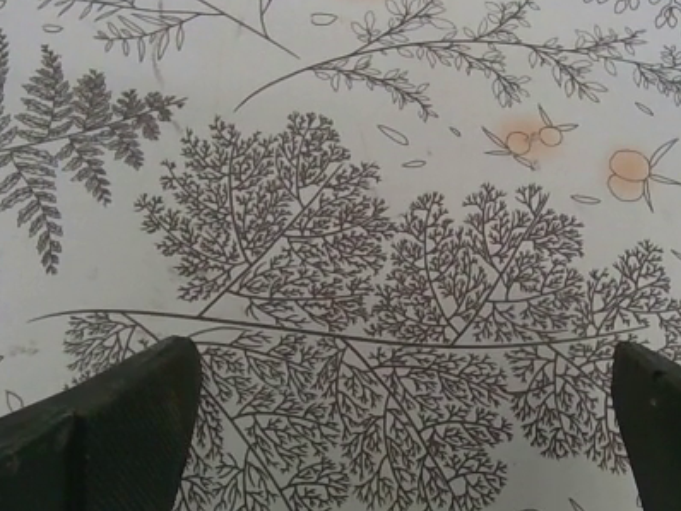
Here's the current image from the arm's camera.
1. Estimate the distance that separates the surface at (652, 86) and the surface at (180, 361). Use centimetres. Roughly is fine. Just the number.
14
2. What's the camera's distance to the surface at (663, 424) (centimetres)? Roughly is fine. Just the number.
12
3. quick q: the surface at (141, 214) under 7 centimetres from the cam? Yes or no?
No
